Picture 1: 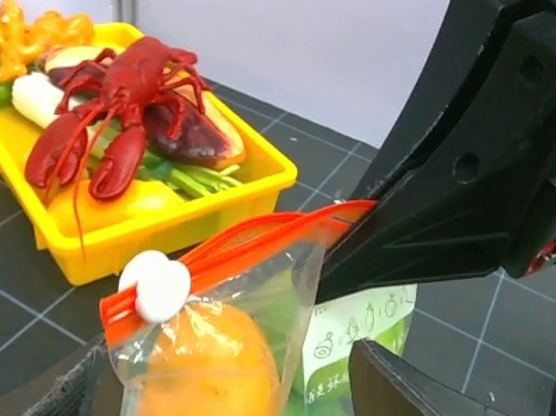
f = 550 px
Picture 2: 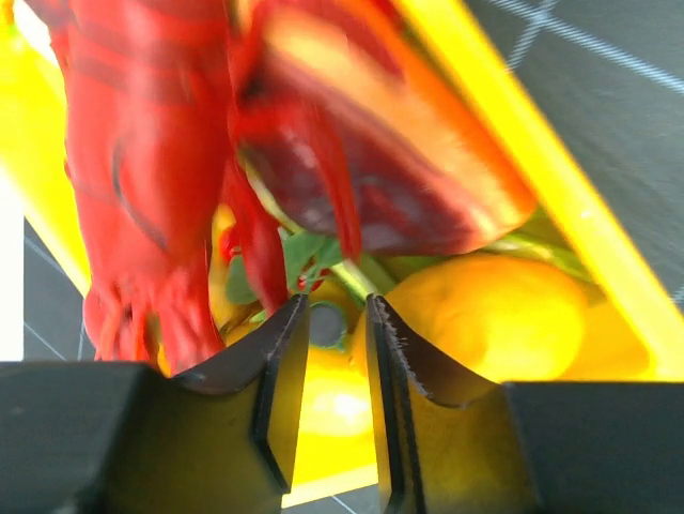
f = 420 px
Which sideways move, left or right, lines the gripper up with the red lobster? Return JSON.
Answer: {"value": "left"}
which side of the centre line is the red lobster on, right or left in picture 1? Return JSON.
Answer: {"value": "left"}
